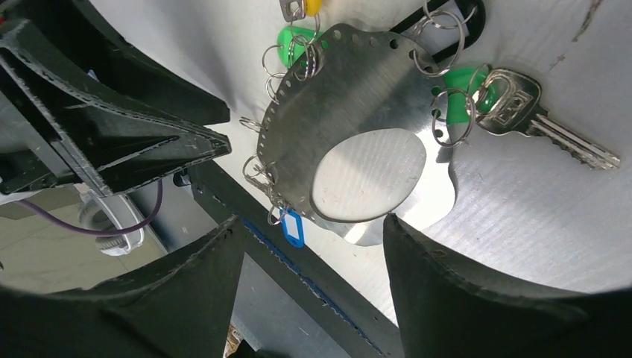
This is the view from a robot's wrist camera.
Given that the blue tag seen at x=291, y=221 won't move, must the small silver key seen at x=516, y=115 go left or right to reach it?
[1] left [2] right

1

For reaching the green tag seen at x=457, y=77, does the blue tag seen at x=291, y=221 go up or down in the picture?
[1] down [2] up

2

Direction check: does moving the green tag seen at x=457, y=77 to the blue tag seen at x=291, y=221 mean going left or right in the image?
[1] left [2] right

1

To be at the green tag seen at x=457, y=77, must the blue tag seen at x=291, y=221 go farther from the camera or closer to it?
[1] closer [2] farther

1

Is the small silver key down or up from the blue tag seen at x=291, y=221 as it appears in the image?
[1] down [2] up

2

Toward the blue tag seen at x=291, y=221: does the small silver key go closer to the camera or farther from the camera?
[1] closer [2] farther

2

